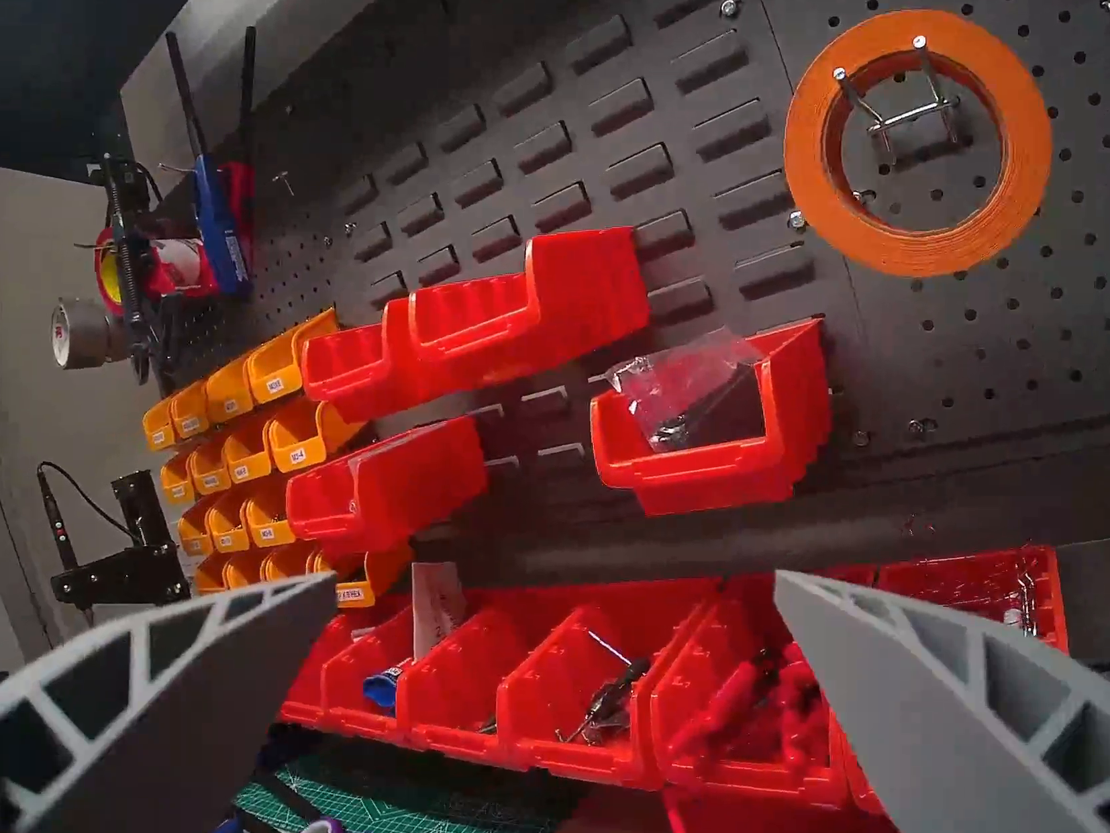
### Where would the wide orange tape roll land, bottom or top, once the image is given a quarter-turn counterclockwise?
top

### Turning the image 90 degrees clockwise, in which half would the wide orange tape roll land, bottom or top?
bottom

